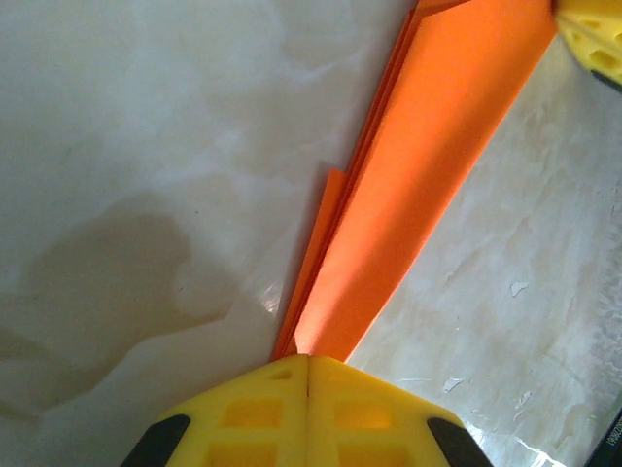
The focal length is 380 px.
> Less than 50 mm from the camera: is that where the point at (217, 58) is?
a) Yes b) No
b
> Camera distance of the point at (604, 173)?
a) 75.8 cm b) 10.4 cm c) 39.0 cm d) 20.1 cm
d
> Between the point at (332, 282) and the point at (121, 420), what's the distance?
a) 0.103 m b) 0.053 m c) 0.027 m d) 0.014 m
b
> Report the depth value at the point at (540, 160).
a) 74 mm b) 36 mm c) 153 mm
c
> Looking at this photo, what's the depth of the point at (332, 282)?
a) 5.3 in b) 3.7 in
b
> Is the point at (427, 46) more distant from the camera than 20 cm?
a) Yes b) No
b
